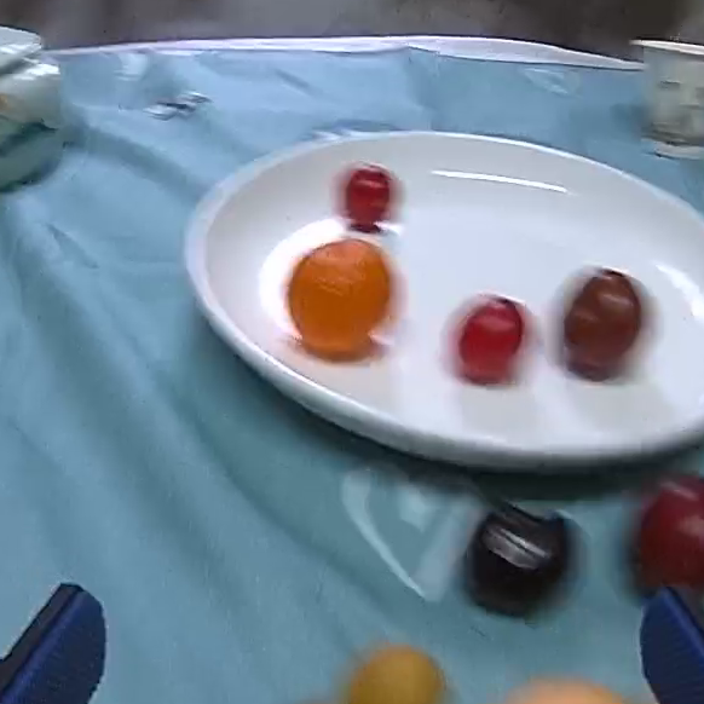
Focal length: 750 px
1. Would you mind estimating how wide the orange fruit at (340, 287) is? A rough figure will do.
39 mm
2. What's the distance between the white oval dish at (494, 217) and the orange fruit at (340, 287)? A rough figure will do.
151 mm
